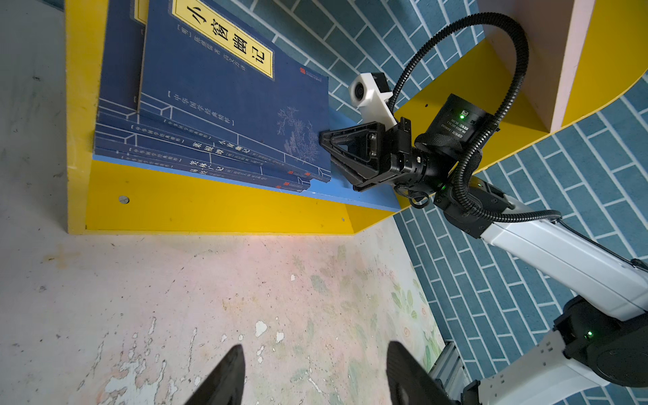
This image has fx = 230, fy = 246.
<question>Splitting the picture with one vertical line so the navy book located at (118, 114) and the top book located at (221, 82) land on different sides, which side gets the navy book located at (118, 114): right or left?</question>
<answer>left</answer>
<question>If the image is turned a quarter turn clockwise, does the top book located at (221, 82) end up lower or higher than the navy book located at (118, 114)?</question>
<answer>lower</answer>
